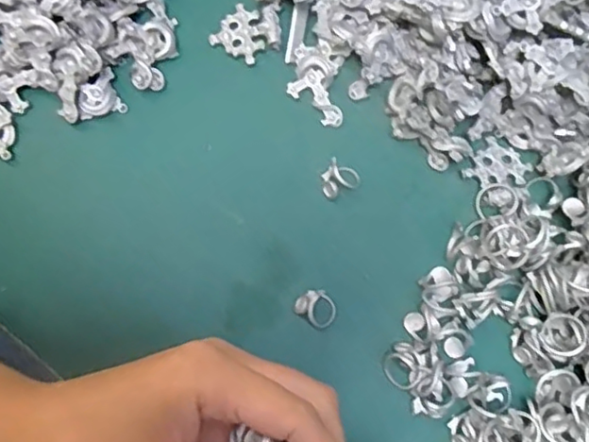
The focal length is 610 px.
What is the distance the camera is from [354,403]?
0.34 meters

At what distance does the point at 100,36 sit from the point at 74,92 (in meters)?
0.04

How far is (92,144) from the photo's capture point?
377 millimetres

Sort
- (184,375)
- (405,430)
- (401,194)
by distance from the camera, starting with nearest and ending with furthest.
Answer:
(184,375)
(405,430)
(401,194)

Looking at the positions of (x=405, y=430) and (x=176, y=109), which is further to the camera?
(x=176, y=109)

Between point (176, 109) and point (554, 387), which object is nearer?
point (554, 387)

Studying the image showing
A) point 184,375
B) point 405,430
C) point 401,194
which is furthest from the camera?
point 401,194

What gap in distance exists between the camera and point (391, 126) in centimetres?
37.7

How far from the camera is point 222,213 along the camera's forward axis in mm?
368

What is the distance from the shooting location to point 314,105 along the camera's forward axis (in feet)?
1.25

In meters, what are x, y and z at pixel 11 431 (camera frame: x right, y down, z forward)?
(-0.099, 0.073, 0.214)

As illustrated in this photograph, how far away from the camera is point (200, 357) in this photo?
204 millimetres

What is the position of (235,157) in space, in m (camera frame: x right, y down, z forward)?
(-0.036, -0.039, 0.377)

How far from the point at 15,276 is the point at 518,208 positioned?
295 mm

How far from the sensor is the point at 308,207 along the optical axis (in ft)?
1.21

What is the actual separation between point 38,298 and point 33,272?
0.053 feet

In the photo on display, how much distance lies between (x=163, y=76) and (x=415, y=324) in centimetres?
21.5

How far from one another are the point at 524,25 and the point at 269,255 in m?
0.20

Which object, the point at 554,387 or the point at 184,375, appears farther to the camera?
the point at 554,387

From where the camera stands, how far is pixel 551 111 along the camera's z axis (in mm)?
362

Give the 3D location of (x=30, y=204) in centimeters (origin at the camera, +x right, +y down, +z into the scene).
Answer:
(-15.9, -1.0, 36.9)

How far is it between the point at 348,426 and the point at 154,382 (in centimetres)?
16.6

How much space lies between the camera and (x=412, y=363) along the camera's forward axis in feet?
1.09
